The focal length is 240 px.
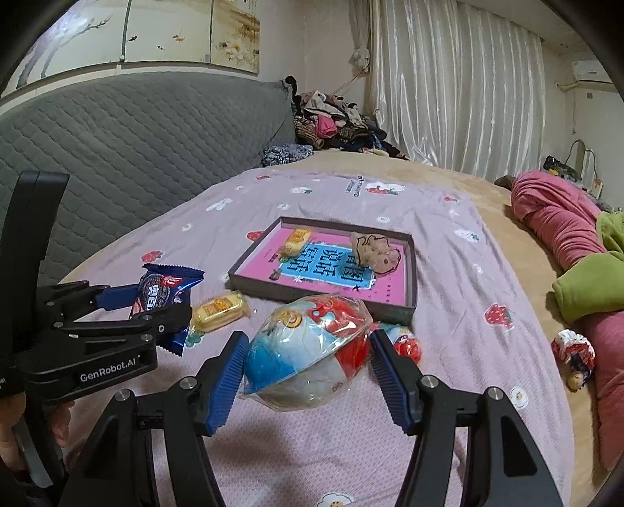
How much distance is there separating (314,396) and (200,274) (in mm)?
139

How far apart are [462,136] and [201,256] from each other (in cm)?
272.5

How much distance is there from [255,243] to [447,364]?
39.8 cm

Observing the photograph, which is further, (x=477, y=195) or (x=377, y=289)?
(x=477, y=195)

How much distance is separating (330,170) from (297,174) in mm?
212

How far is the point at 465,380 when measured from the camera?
227mm

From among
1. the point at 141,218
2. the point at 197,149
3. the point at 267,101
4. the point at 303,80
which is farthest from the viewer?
the point at 303,80

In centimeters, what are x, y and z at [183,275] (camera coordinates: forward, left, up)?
(17.7, 10.3, -0.2)

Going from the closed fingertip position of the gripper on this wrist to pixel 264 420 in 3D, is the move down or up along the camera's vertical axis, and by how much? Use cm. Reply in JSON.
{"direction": "down", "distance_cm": 11.5}

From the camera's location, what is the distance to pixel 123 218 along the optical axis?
1.875 feet

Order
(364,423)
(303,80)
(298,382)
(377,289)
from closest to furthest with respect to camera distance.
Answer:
(298,382) → (364,423) → (377,289) → (303,80)

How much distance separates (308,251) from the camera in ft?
1.582

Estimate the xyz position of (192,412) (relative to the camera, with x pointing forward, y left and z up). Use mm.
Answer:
(59, 37, -43)

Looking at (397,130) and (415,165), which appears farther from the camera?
(397,130)

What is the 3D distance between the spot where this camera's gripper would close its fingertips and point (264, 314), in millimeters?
234

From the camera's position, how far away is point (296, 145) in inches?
56.99

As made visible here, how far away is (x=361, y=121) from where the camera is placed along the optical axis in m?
1.796

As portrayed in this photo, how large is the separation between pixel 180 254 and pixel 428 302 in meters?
0.494

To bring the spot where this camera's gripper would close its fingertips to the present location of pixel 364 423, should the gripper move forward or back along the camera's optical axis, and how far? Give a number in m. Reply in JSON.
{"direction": "forward", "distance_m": 0.075}

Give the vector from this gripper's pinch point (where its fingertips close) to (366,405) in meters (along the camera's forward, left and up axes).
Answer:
(0.092, -0.059, -0.104)

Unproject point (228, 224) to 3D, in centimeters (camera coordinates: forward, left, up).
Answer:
(58.4, 20.9, 12.5)

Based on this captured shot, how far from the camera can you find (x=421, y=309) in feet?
1.122

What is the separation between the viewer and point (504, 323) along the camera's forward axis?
29.1cm

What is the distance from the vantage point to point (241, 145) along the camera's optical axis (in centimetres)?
108.9

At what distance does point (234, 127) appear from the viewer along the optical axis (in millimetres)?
1012

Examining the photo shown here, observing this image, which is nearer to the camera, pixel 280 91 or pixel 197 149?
pixel 197 149

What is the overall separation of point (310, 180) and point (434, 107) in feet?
6.754
